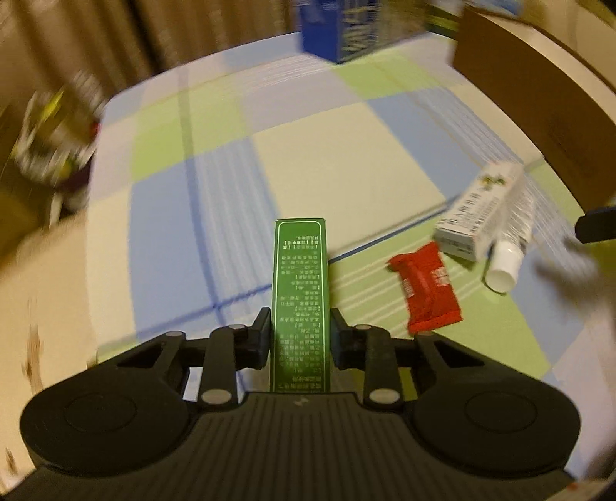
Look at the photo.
Q: What's the depth to the spot at pixel (x=529, y=323)?
A: Estimated at 17.5 cm.
Q: Work out how far the spot at pixel (x=357, y=409) is from the spot at pixel (x=529, y=323).
A: approx 21.3 cm
Q: how far away is the spot at pixel (x=399, y=434) from the camera in this shot
A: I'd estimate 4.7 cm.
Q: From the camera's point of view, which is nearer: the spot at pixel (x=357, y=409) or the spot at pixel (x=413, y=94)?
A: The spot at pixel (x=357, y=409) is closer.
Q: Out of the spot at pixel (x=426, y=288) and the spot at pixel (x=278, y=215), which one is the farther away?
A: The spot at pixel (x=278, y=215).
